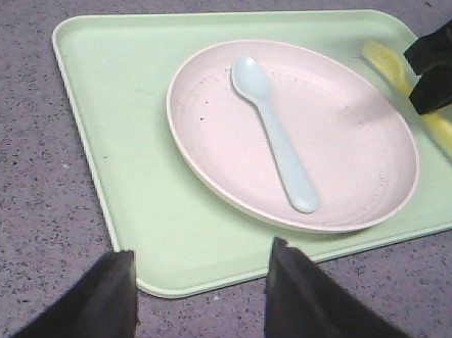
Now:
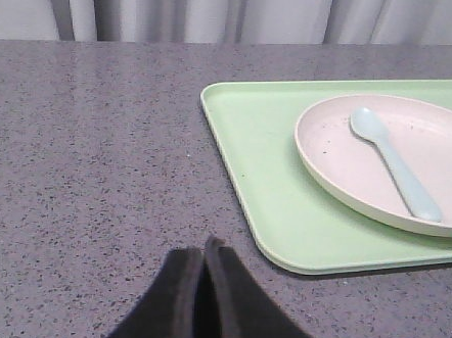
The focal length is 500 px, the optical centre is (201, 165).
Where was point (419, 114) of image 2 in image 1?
[305, 65]
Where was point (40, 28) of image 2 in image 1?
out of view
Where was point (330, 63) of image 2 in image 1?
out of view
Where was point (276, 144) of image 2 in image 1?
[146, 106]
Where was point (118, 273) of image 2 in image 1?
out of view
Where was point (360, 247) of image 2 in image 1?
[234, 248]
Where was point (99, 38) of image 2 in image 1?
out of view
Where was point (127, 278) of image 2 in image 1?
out of view
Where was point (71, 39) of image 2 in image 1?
out of view
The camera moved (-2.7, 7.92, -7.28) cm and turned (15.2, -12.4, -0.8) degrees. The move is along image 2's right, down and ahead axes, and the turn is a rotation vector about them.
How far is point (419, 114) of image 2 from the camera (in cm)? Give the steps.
Same point in image 1: (305, 65)
Lens distortion: small
Without the rotation = (305, 65) rotated by (-15.2, 12.4, 0.8) degrees = (423, 200)
Disparity in y = 200 - 114 = 86 px
Pixels from centre = 200 - 165 = 35 px
Depth = (focal length * move down - pixels from centre * move ahead) / disparity = (500 * 7.92 - 35 * (-7.28)) / 86 = (3960 - (-254.8)) / 86 = 4214.8 / 86 = 49.0 cm
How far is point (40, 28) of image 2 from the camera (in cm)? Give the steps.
Same point in image 1: out of view, so can't triangulate
Depth ≈ 61.1 cm
